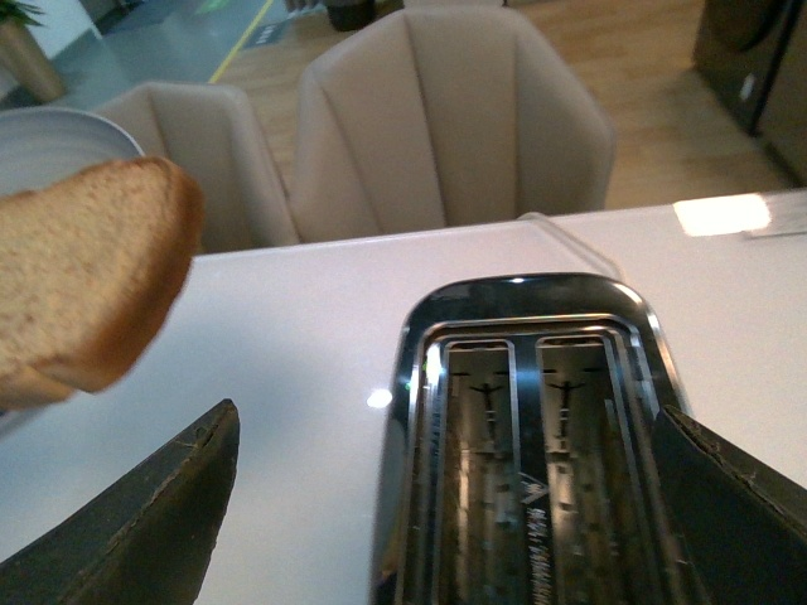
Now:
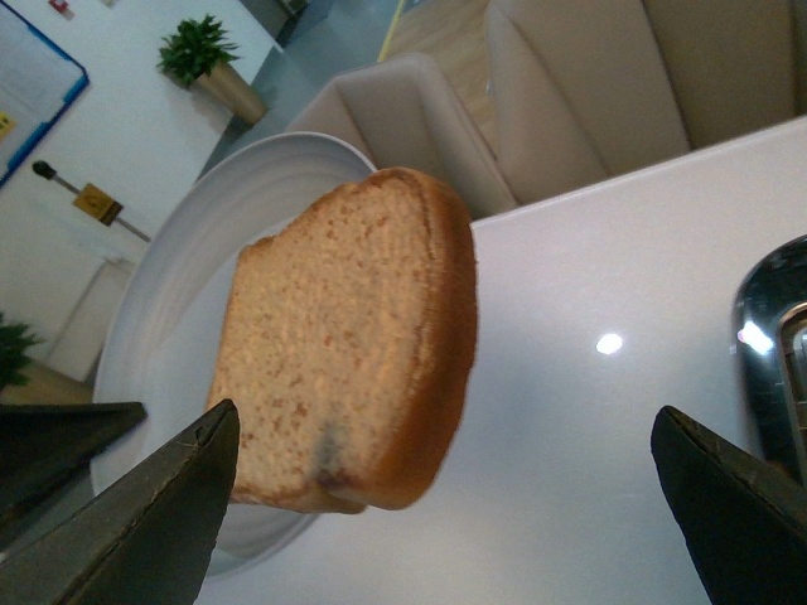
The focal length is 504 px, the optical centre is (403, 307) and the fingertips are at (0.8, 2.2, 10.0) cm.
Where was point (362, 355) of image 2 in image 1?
[94, 278]
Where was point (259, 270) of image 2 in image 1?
[13, 216]
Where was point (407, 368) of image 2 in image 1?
[126, 284]
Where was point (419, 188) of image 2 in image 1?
[169, 173]
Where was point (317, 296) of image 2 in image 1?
[66, 239]
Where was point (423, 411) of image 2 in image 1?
[132, 314]
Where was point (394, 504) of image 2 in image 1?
[94, 383]
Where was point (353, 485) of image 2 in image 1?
[63, 364]
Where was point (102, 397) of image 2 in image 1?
out of view
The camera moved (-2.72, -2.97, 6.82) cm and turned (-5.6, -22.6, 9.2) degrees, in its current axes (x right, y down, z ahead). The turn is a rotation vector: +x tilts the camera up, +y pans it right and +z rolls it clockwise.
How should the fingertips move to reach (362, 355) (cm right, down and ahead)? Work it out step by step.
Match in image 1: (94, 278)
Lens distortion: small
Corrected for the turn = (94, 278) rotated by (5.6, 22.6, -9.2) degrees = (318, 264)
Parallax in y = 264 - 355 = -91 px
Pixels from centre = 264 - 307 = -43 px
Depth = (focal length * move down - pixels from centre * move ahead) / parallax = (504 * (-2.97) - (-43) * 6.82) / (-91) = (-1496.88 - (-293.26)) / (-91) = -1203.62 / (-91) = 13.2 cm
Right of the camera = (x - centre x) * depth / focal length = (362 - 403) * 13.2 / 504 = -1.1 cm
Down from the camera = (y - centre y) * depth / focal length = (355 - 307) * 13.2 / 504 = 1.3 cm
From the fingertips = (right, down, depth) - fingertips = (-1.1, 1.3, 13.2) - (0.8, 2.2, 10.0) = (-1.9, -0.9, 3.2) cm
Between the fingers? no
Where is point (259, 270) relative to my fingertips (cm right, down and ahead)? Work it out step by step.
Match in image 1: (13, 216)
Lens distortion: small
Corrected for the turn = (13, 216) rotated by (5.6, 22.6, -9.2) degrees = (252, 225)
Parallax in y = 225 - 270 = -45 px
Pixels from centre = 225 - 307 = -82 px
Depth = (focal length * move down - pixels from centre * move ahead) / parallax = (504 * (-2.97) - (-82) * 6.82) / (-45) = (-1496.88 - (-559.24)) / (-45) = -937.64 / (-45) = 20.8 cm
Right of the camera = (x - centre x) * depth / focal length = (259 - 403) * 20.8 / 504 = -5.9 cm
Down from the camera = (y - centre y) * depth / focal length = (270 - 307) * 20.8 / 504 = -1.5 cm
From the fingertips = (right, down, depth) - fingertips = (-5.9, -1.5, 20.8) - (0.8, 2.2, 10.0) = (-6.7, -3.7, 10.8) cm
Between the fingers? no
